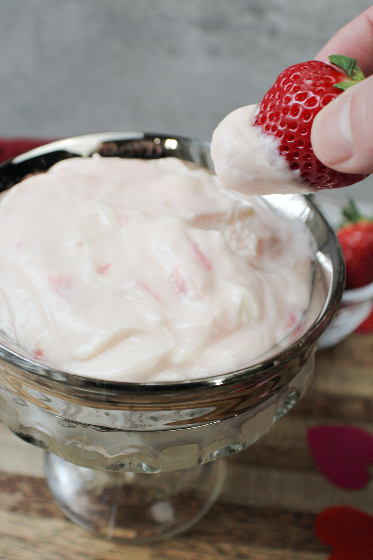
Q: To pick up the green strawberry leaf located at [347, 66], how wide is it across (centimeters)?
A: I'd say 0.7 cm.
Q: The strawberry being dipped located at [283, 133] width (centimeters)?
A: The strawberry being dipped located at [283, 133]: about 3.4 cm.
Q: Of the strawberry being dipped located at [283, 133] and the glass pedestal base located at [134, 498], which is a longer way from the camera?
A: The farther one is the glass pedestal base.
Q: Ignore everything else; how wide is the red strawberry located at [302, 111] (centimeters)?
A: Maybe 3.2 cm.
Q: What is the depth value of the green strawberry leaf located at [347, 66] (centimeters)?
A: It's 20.2 cm away.
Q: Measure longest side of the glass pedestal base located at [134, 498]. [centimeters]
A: Roughly 5.5 cm.
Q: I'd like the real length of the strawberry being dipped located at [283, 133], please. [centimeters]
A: Looks like 4.8 cm.
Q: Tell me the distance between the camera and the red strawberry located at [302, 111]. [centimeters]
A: I'd say 20.3 cm.
